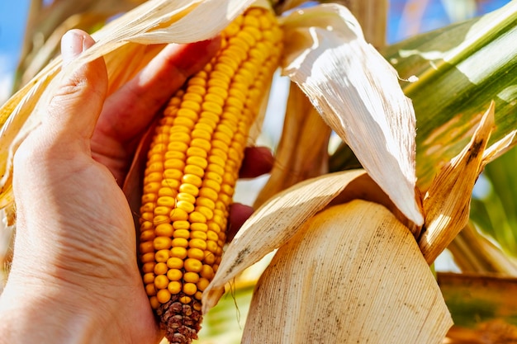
Checking: how far is the spot at [379, 97] from my camera right now?
(1) 43.6 cm
(2) 20.4 cm
1
Estimate the camera's range to the papery husk at [355, 96].
(1) 15.4 cm
(2) 44.2 cm
(3) 26.1 cm
(4) 9.1 cm
2
Tell me how far into the scene the spot at [117, 275] sits, measured from the camera.
(1) 9.6 cm
(2) 4.5 cm
(3) 43.3 cm
(4) 20.4 cm
3
For this image, determine the depth of the spot at [305, 36].
(1) 51.3 cm
(2) 9.4 cm
(3) 29.1 cm
(4) 16.5 cm
1
I'd like the distance from the camera to the spot at [514, 285].
(1) 49.9 cm
(2) 98.8 cm
(3) 25.3 cm
1
